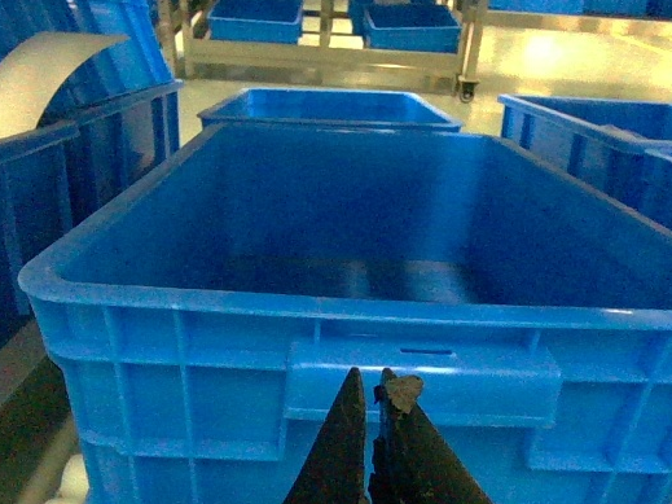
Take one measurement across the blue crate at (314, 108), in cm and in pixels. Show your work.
True span: about 32.1 cm
Edge pixels: (210, 107), (440, 111)
Span in the image = sqrt((440 - 210)^2 + (111 - 107)^2) = 230 px
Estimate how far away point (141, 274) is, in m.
0.310
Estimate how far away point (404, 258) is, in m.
0.625
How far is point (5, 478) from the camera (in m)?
0.323
